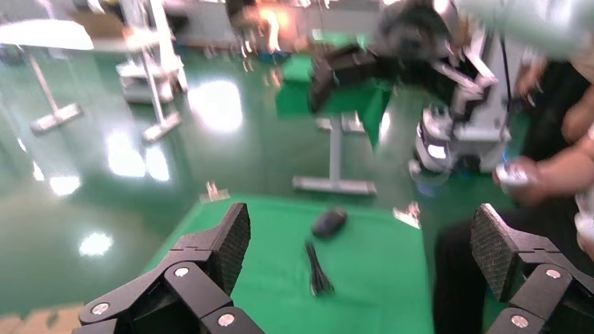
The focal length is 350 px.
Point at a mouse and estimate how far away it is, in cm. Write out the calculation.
Location: (328, 222)
Edges: (315, 236), (344, 210)
Size in the image = sqrt((344 - 315)**2 + (236 - 210)**2) = 39 px
True size ~ 9.2 cm
Depth = focal length * true size / size in the image = 350 * 9.2 / 39 = 82.6 cm
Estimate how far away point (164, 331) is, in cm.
10.1
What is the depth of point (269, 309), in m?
0.629
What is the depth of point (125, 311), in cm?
9.0
